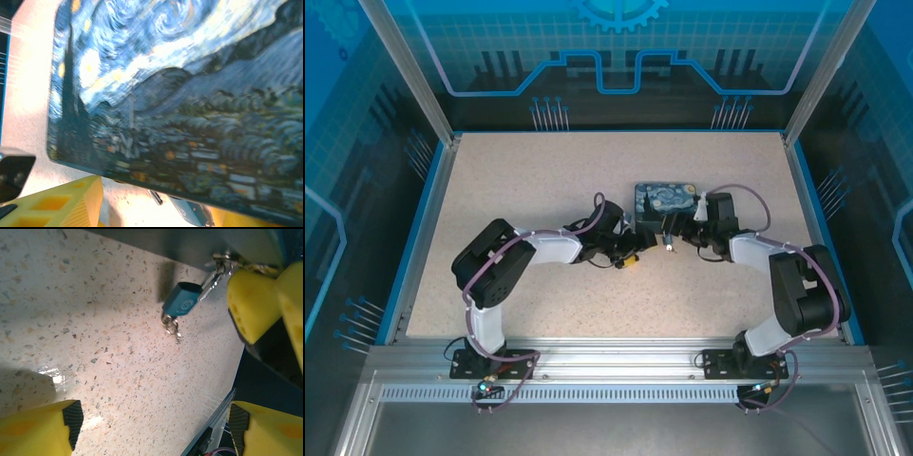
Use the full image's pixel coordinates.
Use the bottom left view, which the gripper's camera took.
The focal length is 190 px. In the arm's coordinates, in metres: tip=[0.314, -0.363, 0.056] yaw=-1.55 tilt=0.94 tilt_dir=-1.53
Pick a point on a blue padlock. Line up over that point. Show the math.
Blue padlock: at (182, 300)
Going straight down, the gripper lands at: (99, 378)
Error right in the picture ≈ 0.065 m
Error up in the picture ≈ 0.041 m
Picture right, in the arm's axes = (cos(yaw), sin(yaw)) = (cos(-1.55), sin(-1.55)) = (0.021, -1.000)
Picture up, in the arm's axes = (-sin(yaw), cos(yaw)) = (1.000, 0.021)
Move = error right × picture right + error up × picture up = 0.065 × (0.021, -1.000) + 0.041 × (1.000, 0.021) = (0.042, -0.064) m
New position = tip + move = (0.314, -0.363) + (0.042, -0.064) = (0.356, -0.427) m
Length of the move = √(0.042² + (-0.064)²) = 0.077 m
Already lined up (within 0.02 m)? 0.077 ≥ 0.02, so no
